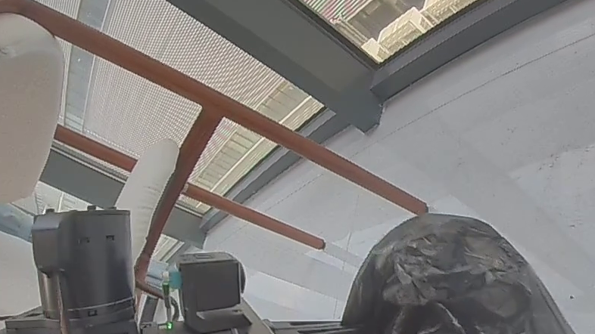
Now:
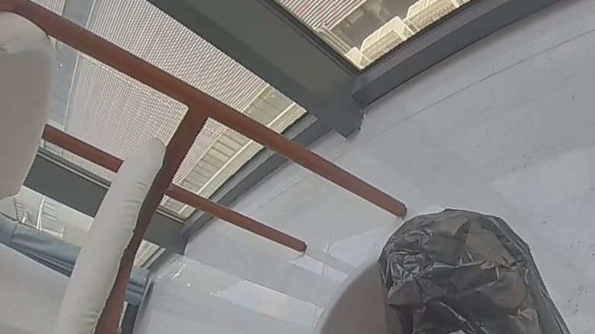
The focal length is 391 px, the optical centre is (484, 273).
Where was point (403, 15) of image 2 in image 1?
[420, 6]
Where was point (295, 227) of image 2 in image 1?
[313, 222]
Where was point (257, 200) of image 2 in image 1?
[275, 196]
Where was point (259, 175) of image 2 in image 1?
[276, 171]
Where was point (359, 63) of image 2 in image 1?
[378, 55]
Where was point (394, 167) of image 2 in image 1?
[414, 164]
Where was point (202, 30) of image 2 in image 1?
[216, 25]
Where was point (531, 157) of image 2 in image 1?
[557, 156]
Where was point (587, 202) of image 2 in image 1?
out of view
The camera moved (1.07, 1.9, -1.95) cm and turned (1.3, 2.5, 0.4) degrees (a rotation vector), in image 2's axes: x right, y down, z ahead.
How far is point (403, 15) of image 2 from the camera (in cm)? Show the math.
Match in image 1: (420, 6)
Lens distortion: too large to triangulate
Depth ~ 83.8 cm
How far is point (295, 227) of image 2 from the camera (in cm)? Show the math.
Match in image 1: (313, 222)
Lens distortion: too large to triangulate
Depth ~ 97.8 cm
